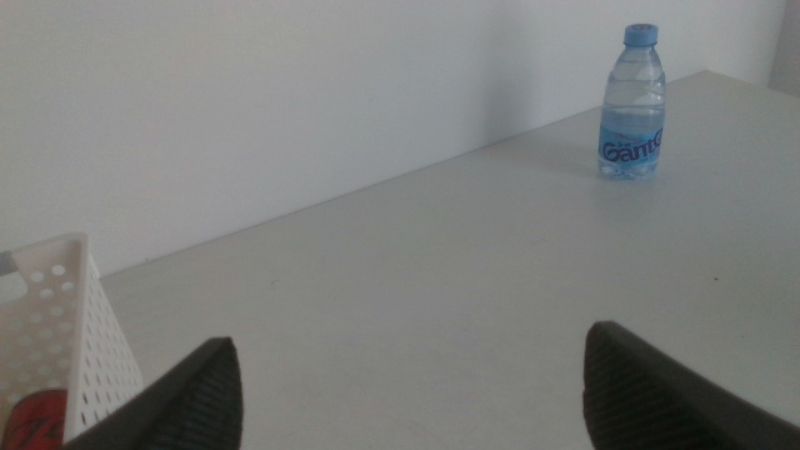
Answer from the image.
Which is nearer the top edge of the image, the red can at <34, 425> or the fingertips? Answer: The fingertips
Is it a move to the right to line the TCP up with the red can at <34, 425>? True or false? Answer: False
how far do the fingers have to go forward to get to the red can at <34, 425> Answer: 20 cm
